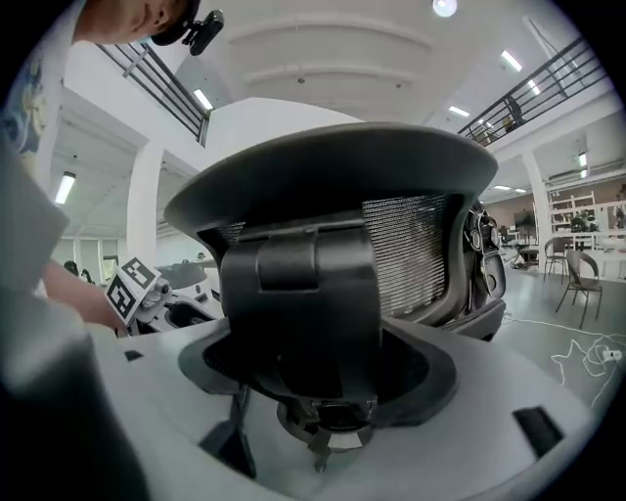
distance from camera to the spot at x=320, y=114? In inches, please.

Somewhere near 67.5 inches.

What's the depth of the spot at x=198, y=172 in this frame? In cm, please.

Close to 169.3 centimetres.

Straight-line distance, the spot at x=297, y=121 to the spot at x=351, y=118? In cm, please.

Best guess: 78.5 centimetres.

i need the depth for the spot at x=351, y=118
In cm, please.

Maybe 172.8 centimetres.

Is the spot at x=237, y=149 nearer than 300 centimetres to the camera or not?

yes

